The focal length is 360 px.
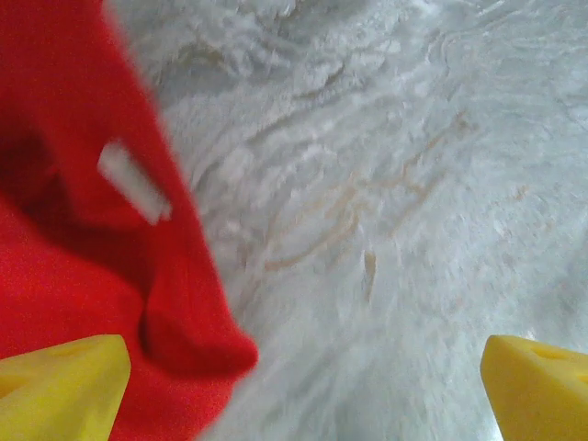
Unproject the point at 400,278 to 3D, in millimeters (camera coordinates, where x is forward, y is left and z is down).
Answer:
(169, -48, 27)

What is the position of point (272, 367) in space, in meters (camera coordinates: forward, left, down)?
(0.157, 0.011, 0.064)

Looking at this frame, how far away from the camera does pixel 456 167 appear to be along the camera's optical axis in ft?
0.63

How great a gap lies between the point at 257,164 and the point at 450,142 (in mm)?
107

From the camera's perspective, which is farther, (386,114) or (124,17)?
(124,17)

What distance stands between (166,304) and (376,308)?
9.3 centimetres

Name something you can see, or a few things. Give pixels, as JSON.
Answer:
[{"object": "small white label", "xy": [133, 181]}]

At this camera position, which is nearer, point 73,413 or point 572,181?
point 73,413

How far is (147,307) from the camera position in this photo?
0.529ft

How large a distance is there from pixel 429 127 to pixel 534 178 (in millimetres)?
60

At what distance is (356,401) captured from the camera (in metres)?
0.15

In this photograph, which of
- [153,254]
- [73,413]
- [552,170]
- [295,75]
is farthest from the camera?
[295,75]

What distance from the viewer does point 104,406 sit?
0.277 feet

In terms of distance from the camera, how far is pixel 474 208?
7.16 inches

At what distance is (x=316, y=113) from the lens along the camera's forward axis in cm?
20.9

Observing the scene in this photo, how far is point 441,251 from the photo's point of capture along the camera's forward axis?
0.570 ft

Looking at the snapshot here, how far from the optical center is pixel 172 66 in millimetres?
228

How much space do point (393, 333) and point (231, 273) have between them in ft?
0.26
